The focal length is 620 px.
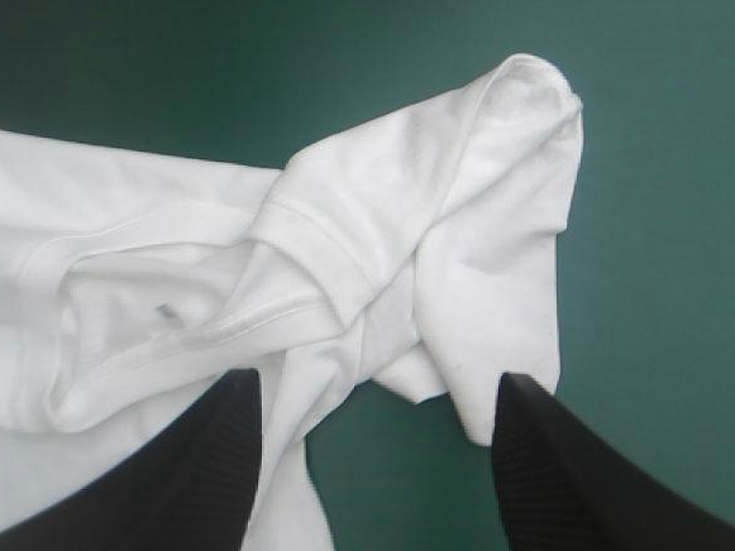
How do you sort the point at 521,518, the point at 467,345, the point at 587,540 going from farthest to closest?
1. the point at 467,345
2. the point at 521,518
3. the point at 587,540

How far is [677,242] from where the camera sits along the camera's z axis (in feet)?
1.010

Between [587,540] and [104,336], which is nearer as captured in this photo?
[587,540]

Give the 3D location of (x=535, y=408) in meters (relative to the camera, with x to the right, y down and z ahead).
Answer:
(0.027, 0.022, 0.102)

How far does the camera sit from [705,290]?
0.304 metres

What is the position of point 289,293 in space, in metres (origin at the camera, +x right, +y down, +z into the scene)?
(-0.035, 0.008, 0.277)

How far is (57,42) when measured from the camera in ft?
1.148

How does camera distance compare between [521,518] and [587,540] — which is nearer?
[587,540]

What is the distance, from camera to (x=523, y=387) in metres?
0.111

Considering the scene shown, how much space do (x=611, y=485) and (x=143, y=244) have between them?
0.282 m

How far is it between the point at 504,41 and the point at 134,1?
206mm

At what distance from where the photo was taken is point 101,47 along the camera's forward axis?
0.347 meters

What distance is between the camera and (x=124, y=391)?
0.319 metres

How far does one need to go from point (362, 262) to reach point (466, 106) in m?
0.089

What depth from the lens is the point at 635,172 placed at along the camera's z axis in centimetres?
31.3

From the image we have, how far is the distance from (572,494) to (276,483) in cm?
24.5

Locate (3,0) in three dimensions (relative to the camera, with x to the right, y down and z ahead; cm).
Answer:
(-20.8, -15.7, 35.5)

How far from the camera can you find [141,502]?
0.076 meters

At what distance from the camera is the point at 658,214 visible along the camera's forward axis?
310mm

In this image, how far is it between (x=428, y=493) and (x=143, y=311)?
16.7 cm

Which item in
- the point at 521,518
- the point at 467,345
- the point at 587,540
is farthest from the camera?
the point at 467,345

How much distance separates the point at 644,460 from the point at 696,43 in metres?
0.209

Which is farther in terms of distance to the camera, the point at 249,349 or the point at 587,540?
the point at 249,349
